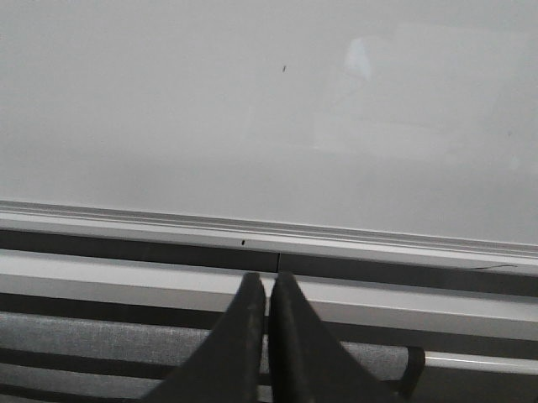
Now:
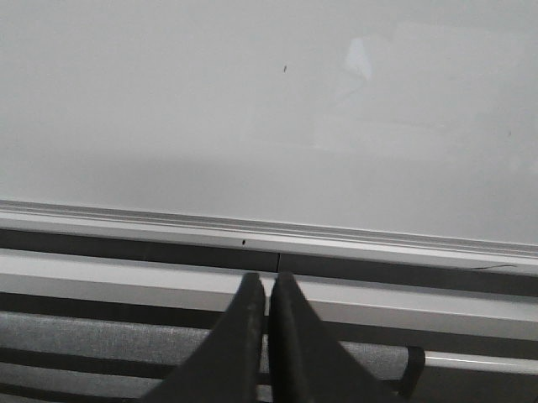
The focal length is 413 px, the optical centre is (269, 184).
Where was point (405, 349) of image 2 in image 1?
[405, 349]
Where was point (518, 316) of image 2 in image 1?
[518, 316]
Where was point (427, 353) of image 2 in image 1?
[427, 353]
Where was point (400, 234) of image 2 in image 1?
[400, 235]
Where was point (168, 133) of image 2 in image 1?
[167, 133]
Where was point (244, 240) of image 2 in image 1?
[243, 240]
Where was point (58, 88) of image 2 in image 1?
[56, 89]
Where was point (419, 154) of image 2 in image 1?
[419, 155]
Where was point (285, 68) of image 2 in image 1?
[284, 68]
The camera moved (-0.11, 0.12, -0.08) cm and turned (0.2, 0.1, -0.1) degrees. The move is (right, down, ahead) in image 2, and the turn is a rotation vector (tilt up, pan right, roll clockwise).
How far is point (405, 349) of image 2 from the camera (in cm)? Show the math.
Match in image 1: (405, 349)
Lens distortion: small
Corrected for the turn = (405, 349) rotated by (-0.2, -0.1, 0.1) degrees = (404, 351)
Shift in y = 351 - 349 = 2 px, too small to triangulate
Estimated depth ≈ 30.9 cm
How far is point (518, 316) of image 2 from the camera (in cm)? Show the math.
Match in image 1: (518, 316)
Lens distortion: small
Corrected for the turn = (518, 316) rotated by (-0.2, -0.1, 0.1) degrees = (517, 318)
Shift in y = 318 - 316 = 2 px, too small to triangulate
Estimated depth ≈ 27.5 cm
